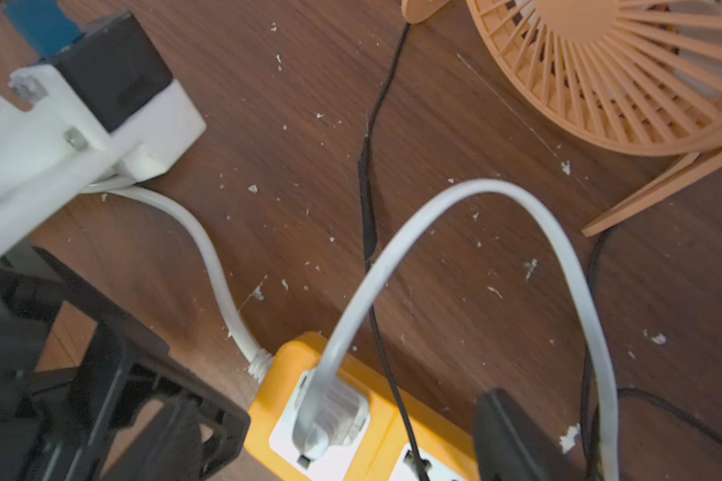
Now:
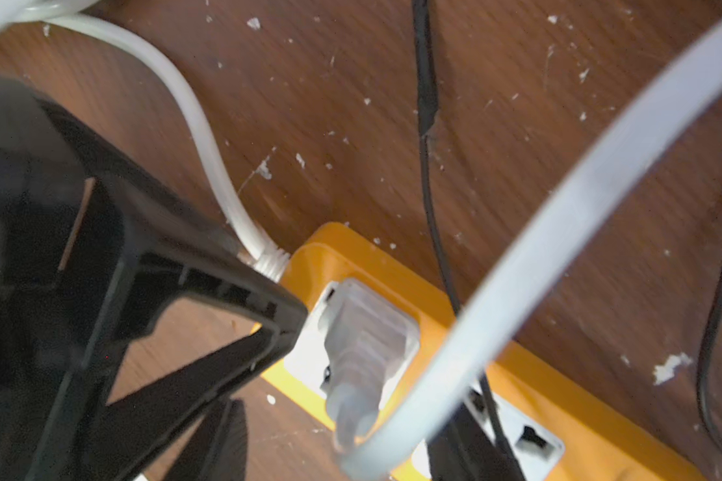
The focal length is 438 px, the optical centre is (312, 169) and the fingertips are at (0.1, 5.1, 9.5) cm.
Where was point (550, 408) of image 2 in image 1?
[469, 463]
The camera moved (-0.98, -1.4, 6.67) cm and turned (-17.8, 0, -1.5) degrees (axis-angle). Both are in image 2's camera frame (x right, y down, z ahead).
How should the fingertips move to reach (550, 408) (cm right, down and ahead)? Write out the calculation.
Match in image 1: (469, 463)
Lens distortion: small
With the camera's turn undone = (469, 463) rotated by (17.8, 0, 1.5) degrees = (442, 298)
Disparity in y = 298 - 408 = -110 px
Pixels from centre = 298 - 169 = 129 px
Depth = (focal length * move down - pixels from centre * move ahead) / disparity = (438 * (-1.4) - 129 * 6.67) / (-110) = (-613.2 - 860.43) / (-110) = -1473.63 / (-110) = 13.4 cm
Right of the camera ~ 7.3 cm
Down from the camera ~ 6.8 cm
Offset = (right, down, depth) - fingertips = (7.3, 6.8, 13.4) - (0.1, 5.1, 9.5) = (7.2, 1.7, 3.9) cm
Would the fingertips close on that exact spot? no
